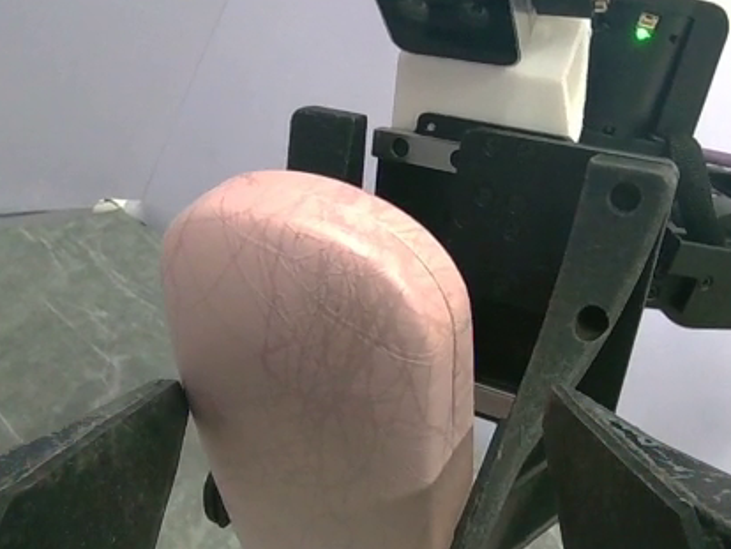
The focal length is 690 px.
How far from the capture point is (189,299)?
129 millimetres

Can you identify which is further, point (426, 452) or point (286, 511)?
point (286, 511)

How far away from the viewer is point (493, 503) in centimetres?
15.7

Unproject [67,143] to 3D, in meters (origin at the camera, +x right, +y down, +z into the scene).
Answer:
(-0.318, -0.139, 0.756)

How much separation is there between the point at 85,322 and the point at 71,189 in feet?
0.780

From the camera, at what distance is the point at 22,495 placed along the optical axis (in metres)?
0.086

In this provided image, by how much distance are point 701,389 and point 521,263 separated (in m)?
0.664

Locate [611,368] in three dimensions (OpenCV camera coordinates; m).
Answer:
(0.068, 0.026, 0.187)

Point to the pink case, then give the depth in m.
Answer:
[320,419], 0.128 m

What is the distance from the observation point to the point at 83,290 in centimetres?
67.3

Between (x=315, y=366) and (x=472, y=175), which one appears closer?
(x=315, y=366)

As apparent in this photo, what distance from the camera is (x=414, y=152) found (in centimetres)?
21.8

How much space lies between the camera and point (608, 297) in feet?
0.564

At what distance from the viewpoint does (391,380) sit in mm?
118

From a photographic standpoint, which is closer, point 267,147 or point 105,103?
point 105,103

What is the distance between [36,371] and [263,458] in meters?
0.465

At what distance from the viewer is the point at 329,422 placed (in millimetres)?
128

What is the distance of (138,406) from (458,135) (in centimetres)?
13.1
